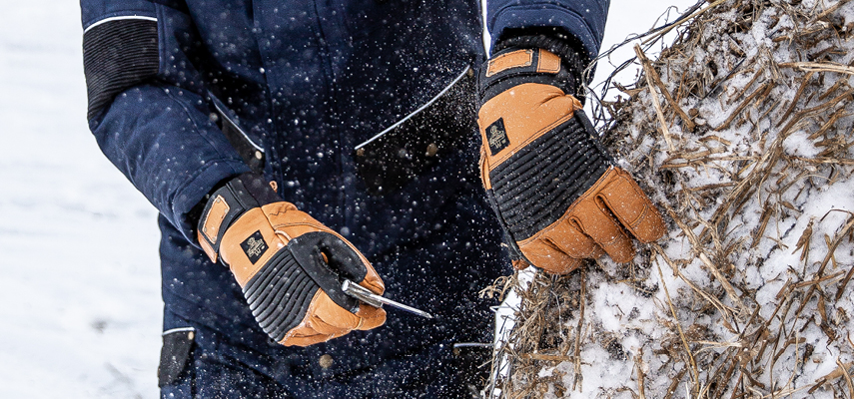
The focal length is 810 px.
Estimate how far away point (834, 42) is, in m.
0.613
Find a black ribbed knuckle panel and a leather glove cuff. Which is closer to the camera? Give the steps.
Black ribbed knuckle panel: at (546, 178), depth ≈ 69.4 cm
Leather glove cuff: at (231, 208), depth ≈ 90.4 cm
Depths: 69.4 < 90.4
Closer: black ribbed knuckle panel
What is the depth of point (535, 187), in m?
0.699
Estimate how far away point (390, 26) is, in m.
0.956
